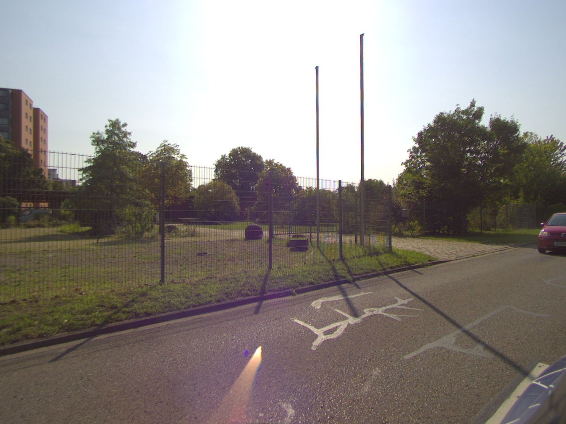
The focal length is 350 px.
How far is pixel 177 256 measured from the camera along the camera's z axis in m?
10.6

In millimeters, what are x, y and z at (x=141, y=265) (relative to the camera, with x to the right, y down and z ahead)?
(-3572, 1310, 8667)

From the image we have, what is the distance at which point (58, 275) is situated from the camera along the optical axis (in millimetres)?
7276

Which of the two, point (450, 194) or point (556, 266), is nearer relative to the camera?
point (556, 266)

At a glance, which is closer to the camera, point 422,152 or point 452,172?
point 452,172

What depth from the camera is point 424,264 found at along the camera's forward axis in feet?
31.4

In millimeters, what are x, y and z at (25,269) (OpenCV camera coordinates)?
(-6174, 1334, 8077)

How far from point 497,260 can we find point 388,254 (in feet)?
10.7

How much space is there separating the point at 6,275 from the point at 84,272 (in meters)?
1.75

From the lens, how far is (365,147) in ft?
36.7

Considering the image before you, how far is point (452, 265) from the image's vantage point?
9532mm

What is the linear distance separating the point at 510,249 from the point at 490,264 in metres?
4.76

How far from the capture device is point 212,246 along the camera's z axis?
536 inches

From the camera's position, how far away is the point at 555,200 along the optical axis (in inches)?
1338

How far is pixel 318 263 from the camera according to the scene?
8.20 meters

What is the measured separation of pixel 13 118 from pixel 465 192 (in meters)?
80.4

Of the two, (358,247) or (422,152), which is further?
(422,152)

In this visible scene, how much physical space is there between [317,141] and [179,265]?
24.1 feet

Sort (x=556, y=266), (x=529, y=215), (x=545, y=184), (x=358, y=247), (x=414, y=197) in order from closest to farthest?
(x=556, y=266) → (x=358, y=247) → (x=414, y=197) → (x=529, y=215) → (x=545, y=184)

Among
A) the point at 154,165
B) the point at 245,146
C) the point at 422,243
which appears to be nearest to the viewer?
the point at 422,243

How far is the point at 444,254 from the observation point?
11.7 m

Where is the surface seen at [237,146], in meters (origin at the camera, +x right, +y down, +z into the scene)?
(-10.24, -14.01, 77.04)

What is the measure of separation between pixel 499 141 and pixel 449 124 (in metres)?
4.30
